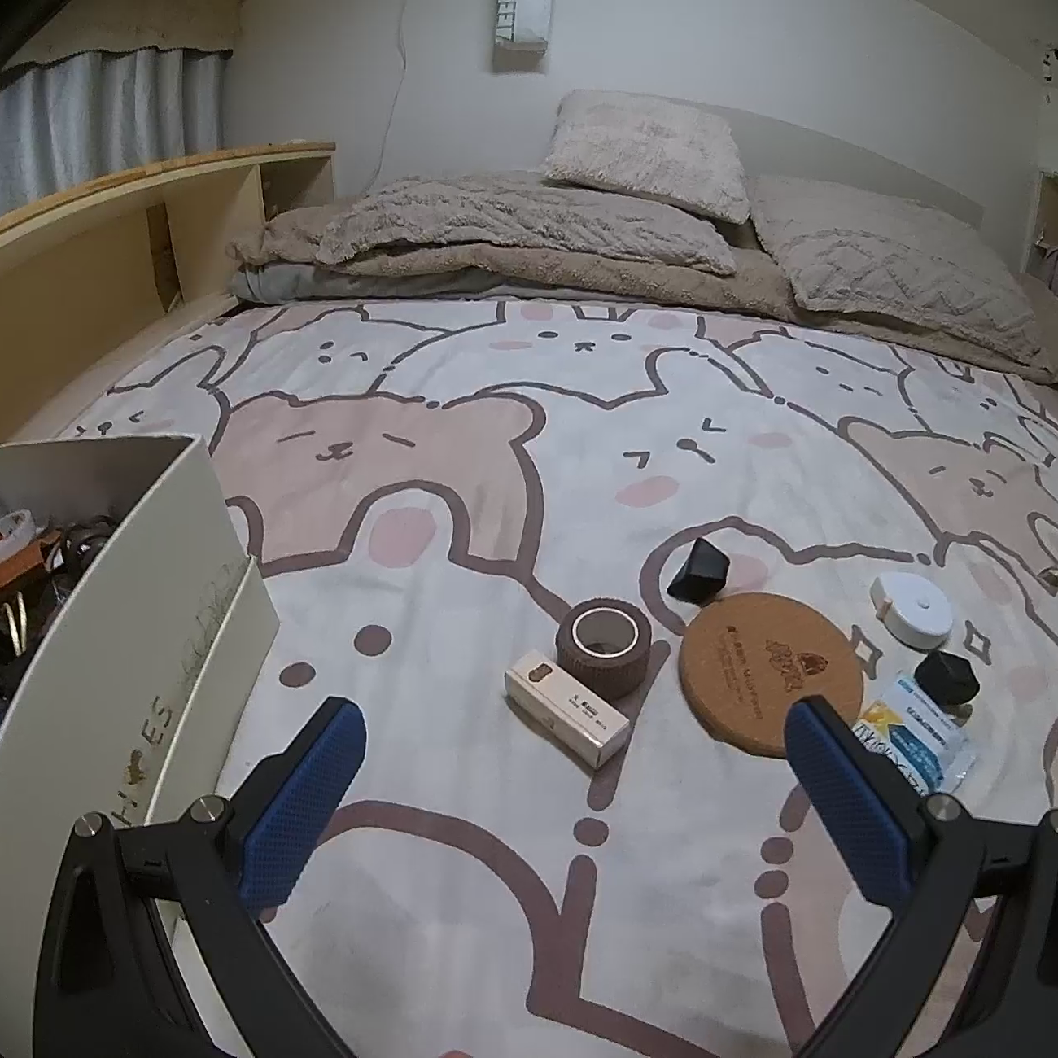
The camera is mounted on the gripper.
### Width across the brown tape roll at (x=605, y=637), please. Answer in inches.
roughly 1.8 in

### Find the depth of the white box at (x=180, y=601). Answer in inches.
roughly 6.0 in

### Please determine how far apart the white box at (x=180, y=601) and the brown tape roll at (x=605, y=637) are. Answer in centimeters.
roughly 18.3 cm

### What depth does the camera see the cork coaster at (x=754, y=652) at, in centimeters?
roughly 23.1 cm

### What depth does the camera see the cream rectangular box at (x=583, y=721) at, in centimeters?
roughly 19.3 cm

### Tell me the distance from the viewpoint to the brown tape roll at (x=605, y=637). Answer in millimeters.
roughly 219 mm

